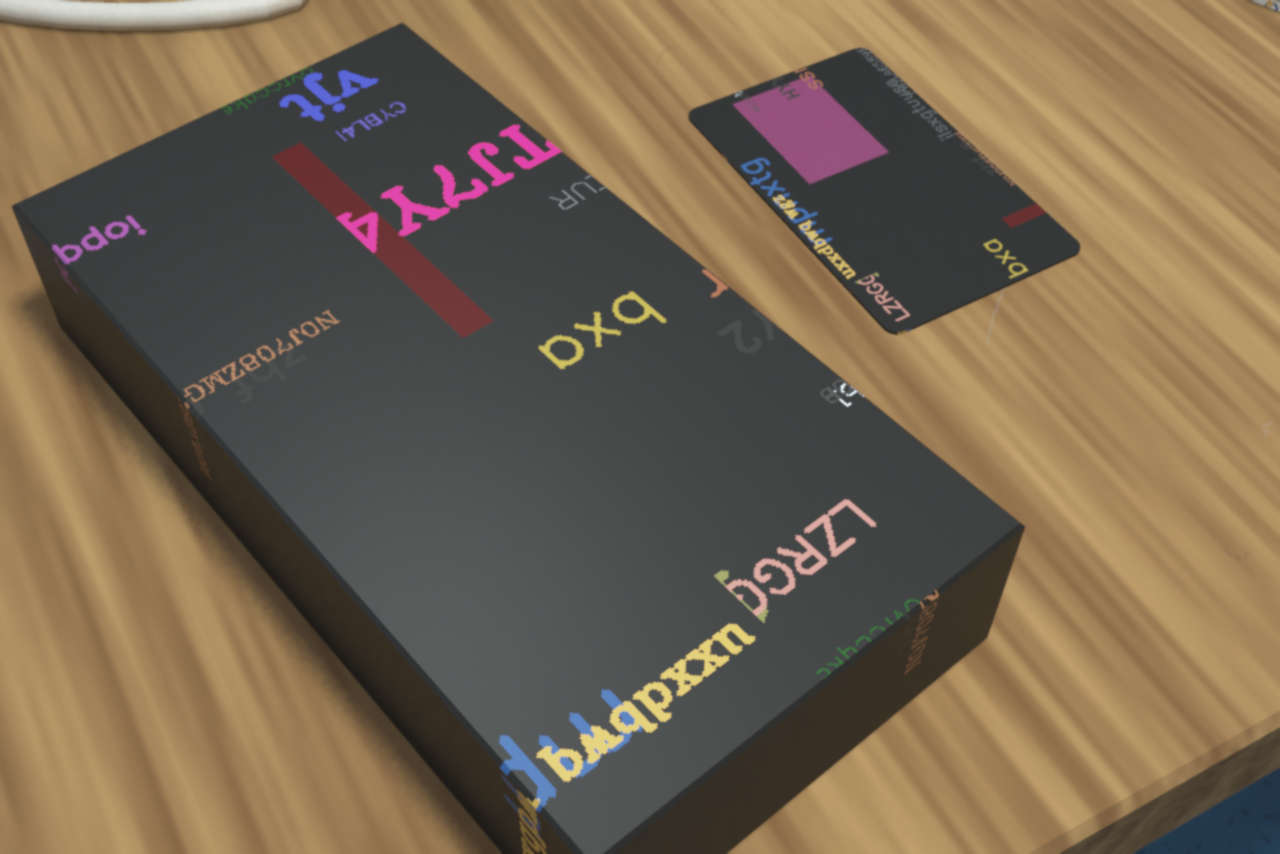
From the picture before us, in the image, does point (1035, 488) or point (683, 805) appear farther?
point (1035, 488)

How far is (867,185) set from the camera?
1.192 ft

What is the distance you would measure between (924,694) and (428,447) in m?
0.099

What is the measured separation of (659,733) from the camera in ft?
0.762

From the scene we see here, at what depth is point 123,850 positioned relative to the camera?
25.8 cm

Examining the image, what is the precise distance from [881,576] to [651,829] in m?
0.057

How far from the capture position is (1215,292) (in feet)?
1.126

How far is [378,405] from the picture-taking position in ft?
0.894

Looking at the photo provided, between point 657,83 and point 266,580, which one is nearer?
point 266,580

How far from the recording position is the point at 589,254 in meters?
0.297

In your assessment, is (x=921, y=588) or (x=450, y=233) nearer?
(x=921, y=588)

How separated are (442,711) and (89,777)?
7.1 centimetres

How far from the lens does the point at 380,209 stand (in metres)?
0.305

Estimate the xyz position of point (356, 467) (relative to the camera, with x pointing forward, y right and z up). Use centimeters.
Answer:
(26.4, -4.8, -0.7)

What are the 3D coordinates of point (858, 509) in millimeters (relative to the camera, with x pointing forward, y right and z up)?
(259, 36, -14)

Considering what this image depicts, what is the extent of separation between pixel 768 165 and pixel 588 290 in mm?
94

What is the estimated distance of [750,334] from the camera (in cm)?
28.4

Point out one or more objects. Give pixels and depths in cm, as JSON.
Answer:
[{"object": "box", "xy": [519, 454], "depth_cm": 26.6}]
